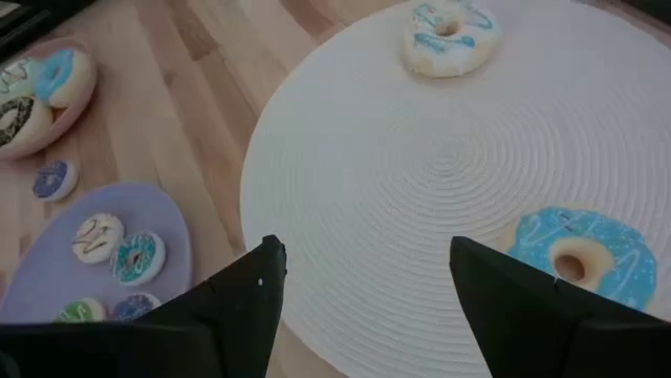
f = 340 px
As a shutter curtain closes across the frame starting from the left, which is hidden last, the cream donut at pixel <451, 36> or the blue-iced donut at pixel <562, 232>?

The blue-iced donut.

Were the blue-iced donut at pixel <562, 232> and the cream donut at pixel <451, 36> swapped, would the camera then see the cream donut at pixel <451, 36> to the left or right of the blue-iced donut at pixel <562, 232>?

Right.

